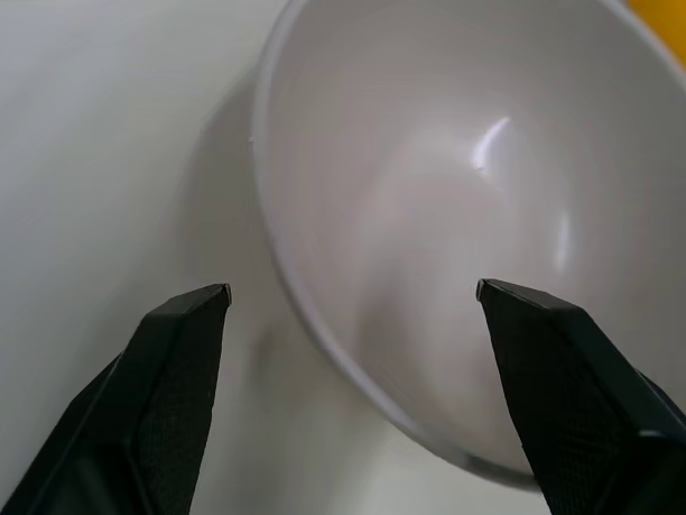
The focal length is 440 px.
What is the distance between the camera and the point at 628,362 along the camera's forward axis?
6.6cm

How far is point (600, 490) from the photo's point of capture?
2.43 inches

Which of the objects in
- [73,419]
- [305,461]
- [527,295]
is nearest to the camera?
[73,419]

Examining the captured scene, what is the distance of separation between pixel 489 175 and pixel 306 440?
0.12 m

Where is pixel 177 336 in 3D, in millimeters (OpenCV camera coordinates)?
(-26, 13, 70)

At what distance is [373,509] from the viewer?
0.13m

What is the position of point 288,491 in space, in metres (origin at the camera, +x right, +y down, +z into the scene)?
(-0.016, 0.067, 0.126)

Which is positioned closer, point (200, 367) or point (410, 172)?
point (200, 367)

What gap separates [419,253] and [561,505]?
0.09m

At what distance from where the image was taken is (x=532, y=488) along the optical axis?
0.09m

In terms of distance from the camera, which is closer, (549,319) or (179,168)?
(549,319)

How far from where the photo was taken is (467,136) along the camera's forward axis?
0.17 meters

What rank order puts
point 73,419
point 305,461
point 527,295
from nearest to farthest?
point 73,419 → point 527,295 → point 305,461

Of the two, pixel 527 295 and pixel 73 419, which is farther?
pixel 527 295

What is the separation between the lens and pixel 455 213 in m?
0.16

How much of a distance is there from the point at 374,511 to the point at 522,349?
8.0 cm

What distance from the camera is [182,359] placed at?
69mm

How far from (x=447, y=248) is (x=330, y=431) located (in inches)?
2.84

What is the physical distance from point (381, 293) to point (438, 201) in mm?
43

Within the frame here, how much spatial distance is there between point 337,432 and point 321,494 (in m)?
0.02

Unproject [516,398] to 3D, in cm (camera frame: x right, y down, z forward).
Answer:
(3.3, 2.7, 8.5)

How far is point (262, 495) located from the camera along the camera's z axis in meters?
0.12

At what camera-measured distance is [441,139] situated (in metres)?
0.17
